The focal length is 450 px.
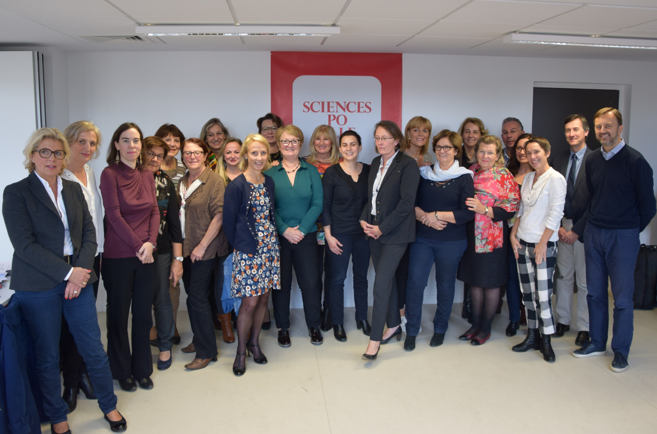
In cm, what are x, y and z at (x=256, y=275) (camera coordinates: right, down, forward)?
(-52, 43, 326)

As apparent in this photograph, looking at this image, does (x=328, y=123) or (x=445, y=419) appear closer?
(x=445, y=419)

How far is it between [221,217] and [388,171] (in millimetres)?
1351

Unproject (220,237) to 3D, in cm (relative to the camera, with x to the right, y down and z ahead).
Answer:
(-85, 16, 352)

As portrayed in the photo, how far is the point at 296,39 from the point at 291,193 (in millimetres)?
1575

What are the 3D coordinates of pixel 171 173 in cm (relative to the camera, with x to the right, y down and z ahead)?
(-136, -38, 388)

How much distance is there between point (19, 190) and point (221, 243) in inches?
57.7

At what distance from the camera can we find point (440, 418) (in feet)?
9.23

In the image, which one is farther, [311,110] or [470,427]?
[311,110]

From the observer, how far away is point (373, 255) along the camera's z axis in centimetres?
373

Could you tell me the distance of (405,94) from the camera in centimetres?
498

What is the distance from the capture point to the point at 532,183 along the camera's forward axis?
141 inches

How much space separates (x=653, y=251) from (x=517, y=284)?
1994 mm

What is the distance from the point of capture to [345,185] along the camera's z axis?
12.2 feet

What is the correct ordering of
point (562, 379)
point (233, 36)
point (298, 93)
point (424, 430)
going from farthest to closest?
point (298, 93), point (233, 36), point (562, 379), point (424, 430)

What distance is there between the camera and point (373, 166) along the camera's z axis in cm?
370

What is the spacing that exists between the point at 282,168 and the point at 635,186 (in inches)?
105

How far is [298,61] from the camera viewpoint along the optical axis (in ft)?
15.7

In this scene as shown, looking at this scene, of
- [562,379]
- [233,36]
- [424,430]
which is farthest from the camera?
[233,36]

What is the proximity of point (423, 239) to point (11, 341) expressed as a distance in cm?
280

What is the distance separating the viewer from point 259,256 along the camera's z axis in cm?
327

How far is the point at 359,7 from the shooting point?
3.21 metres

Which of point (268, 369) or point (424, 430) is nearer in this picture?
point (424, 430)
